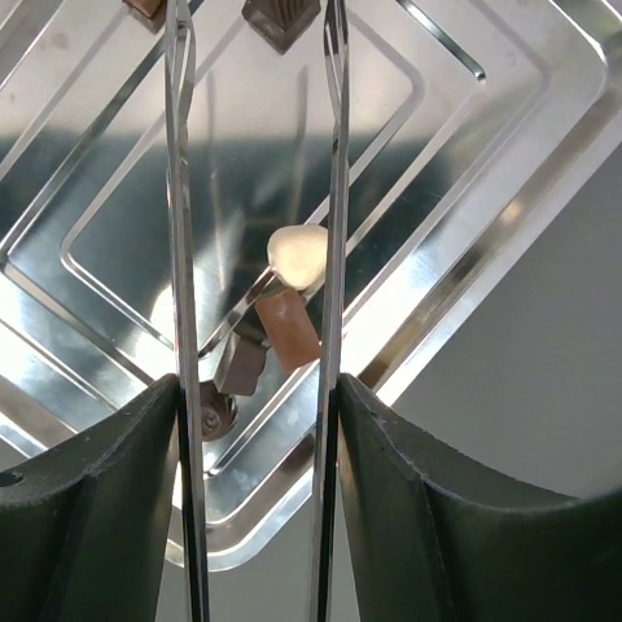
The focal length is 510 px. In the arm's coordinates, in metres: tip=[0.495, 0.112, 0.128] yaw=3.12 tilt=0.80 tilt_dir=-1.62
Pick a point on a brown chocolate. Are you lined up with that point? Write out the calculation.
Brown chocolate: at (289, 329)
Where the gripper would land, going straight down: (255, 346)
Gap right in the image: about 0.016 m
Gap up in the image: about 0.007 m
Image right, in the arm's axes = (cos(yaw), sin(yaw)) = (cos(3.12), sin(3.12)) = (-1.000, 0.022)
Image up, in the arm's axes = (-sin(yaw), cos(yaw)) = (-0.022, -1.000)
Move = gap right * image right + gap up * image up = 0.016 * (-1.000, 0.022) + 0.007 * (-0.022, -1.000) = (-0.016, -0.007) m
Target = tip + move = (0.495, 0.112) + (-0.016, -0.007) = (0.479, 0.105) m
Length of the move = sqrt((-0.016)^2 + (-0.007)^2) = 0.017 m
Lined up (within 0.02 m)? 0.017 < 0.02, so yes
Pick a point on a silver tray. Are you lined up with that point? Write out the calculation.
Silver tray: at (13, 259)
Where the gripper would land, going straight down: (255, 346)
Gap right in the image: about -0.118 m
Gap up in the image: about 0.039 m
Image right, in the arm's axes = (cos(yaw), sin(yaw)) = (cos(3.12), sin(3.12)) = (-1.000, 0.022)
Image up, in the arm's axes = (-sin(yaw), cos(yaw)) = (-0.022, -1.000)
Move = gap right * image right + gap up * image up = -0.118 * (-1.000, 0.022) + 0.039 * (-0.022, -1.000) = (0.117, -0.042) m
Target = tip + move = (0.495, 0.112) + (0.117, -0.042) = (0.612, 0.070) m
Length of the move = sqrt(0.117^2 + (-0.042)^2) = 0.124 m
Lined up (within 0.02 m)? 0.124 >= 0.02, so no
